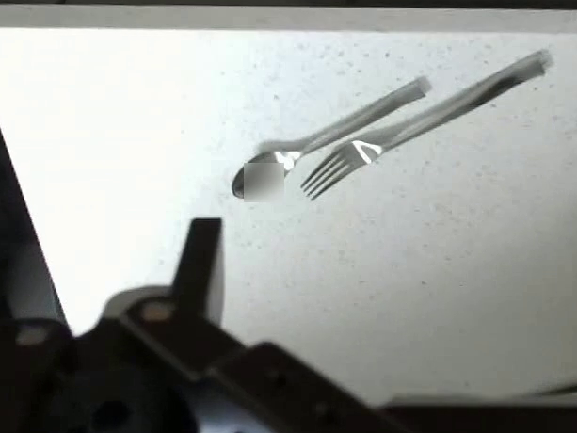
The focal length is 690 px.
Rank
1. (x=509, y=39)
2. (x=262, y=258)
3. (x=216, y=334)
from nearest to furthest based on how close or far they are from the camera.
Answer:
(x=216, y=334), (x=509, y=39), (x=262, y=258)

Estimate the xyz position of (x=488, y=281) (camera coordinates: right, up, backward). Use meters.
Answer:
(0.160, -0.052, -0.559)

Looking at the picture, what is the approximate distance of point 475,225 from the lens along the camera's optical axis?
522 millimetres

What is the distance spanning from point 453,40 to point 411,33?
0.026m

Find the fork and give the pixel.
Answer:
[436, 115]

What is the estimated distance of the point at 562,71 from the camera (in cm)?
42.8

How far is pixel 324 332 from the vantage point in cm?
62.0

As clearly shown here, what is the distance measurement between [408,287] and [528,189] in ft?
0.430

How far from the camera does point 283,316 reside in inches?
24.11

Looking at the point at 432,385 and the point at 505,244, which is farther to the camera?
the point at 432,385

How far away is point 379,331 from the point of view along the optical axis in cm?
61.3

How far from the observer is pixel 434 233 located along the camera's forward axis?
1.745ft

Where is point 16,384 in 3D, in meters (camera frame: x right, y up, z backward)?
(-0.038, -0.023, -0.097)

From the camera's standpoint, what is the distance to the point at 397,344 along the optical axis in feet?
2.038

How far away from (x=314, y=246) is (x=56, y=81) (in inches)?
9.10

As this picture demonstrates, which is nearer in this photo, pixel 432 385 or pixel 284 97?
pixel 284 97

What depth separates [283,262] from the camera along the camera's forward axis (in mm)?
568

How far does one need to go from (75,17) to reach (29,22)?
0.032 meters
